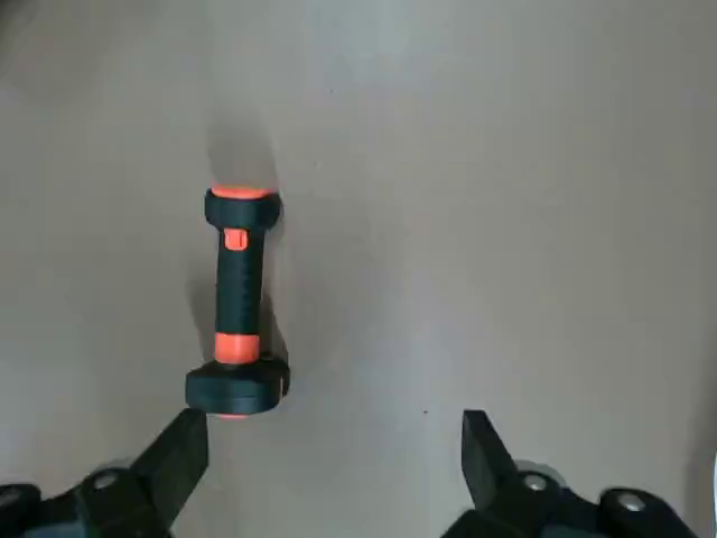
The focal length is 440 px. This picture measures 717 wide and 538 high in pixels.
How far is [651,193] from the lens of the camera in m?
0.367

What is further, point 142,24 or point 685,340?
point 685,340

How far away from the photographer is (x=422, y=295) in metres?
0.385

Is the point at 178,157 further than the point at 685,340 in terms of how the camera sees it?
No

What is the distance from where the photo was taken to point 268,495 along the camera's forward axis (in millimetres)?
437

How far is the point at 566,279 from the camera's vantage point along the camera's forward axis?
38.6 cm

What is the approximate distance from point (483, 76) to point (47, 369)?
0.454 meters

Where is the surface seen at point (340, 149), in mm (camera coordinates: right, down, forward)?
(-16, -101, 349)

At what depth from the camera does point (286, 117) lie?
1.119 ft

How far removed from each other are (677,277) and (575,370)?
0.402 ft

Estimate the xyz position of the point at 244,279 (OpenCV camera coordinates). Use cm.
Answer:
(-8.2, 0.3, 30.8)

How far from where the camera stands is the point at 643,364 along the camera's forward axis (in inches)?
16.21

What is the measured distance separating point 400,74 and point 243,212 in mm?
164

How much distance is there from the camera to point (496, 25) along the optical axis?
12.92 inches

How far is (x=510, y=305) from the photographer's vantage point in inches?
15.36

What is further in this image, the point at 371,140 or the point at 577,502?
the point at 371,140

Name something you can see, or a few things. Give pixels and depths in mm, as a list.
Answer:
- scanner (236, 303): 309 mm

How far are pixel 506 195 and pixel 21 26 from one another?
1.284ft
